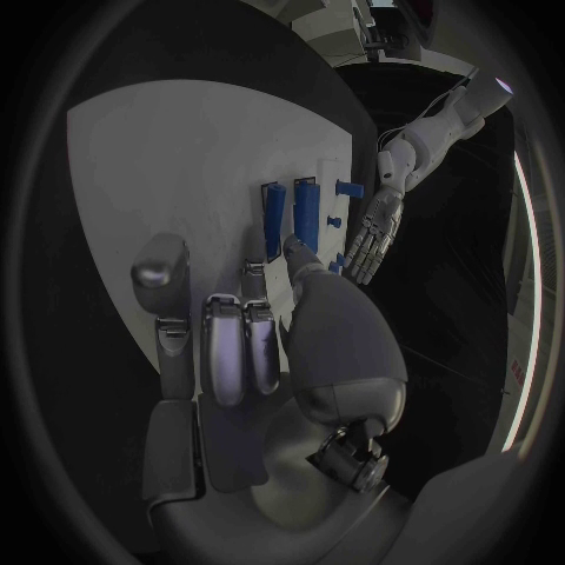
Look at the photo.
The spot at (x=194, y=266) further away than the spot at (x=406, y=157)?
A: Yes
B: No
B
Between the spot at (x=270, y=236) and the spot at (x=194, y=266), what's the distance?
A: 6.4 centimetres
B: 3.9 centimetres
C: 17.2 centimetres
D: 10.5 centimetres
A
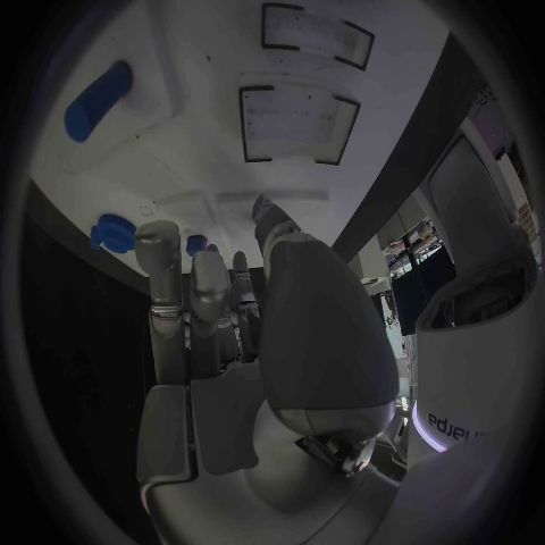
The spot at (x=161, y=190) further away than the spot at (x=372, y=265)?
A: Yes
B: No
B
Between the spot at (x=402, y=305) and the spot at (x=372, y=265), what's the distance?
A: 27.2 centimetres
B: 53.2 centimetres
B
